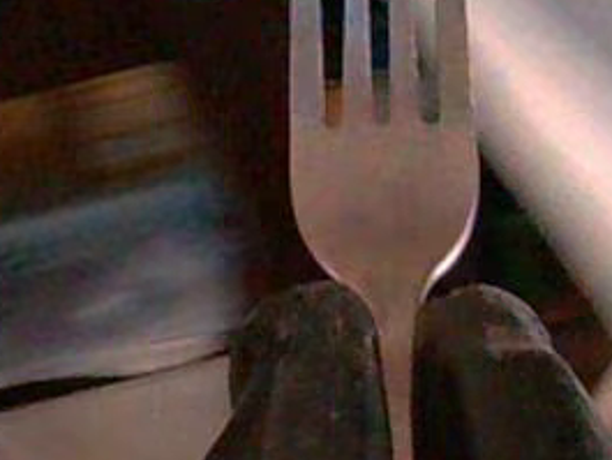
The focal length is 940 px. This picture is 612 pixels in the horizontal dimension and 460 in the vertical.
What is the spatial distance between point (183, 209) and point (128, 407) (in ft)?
0.769

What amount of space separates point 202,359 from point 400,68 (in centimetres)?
79.9

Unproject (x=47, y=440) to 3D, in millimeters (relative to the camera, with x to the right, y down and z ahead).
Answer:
(-263, 214, 938)

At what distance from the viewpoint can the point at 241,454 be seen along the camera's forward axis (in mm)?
70

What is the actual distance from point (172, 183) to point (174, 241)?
65 millimetres

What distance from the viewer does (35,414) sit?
915 millimetres

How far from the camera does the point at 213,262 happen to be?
38.96 inches

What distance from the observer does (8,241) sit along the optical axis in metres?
1.053

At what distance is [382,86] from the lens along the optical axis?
0.406 ft

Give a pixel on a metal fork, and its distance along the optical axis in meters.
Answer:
(384, 183), 0.112 meters

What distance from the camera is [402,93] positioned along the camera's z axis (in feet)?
0.394

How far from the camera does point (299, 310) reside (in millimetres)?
89

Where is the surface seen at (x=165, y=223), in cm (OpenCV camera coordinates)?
(-15.8, -0.7, 104.8)

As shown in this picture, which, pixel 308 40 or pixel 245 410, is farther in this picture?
pixel 308 40

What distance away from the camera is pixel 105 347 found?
0.926 metres

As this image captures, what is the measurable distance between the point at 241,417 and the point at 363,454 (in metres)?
0.013
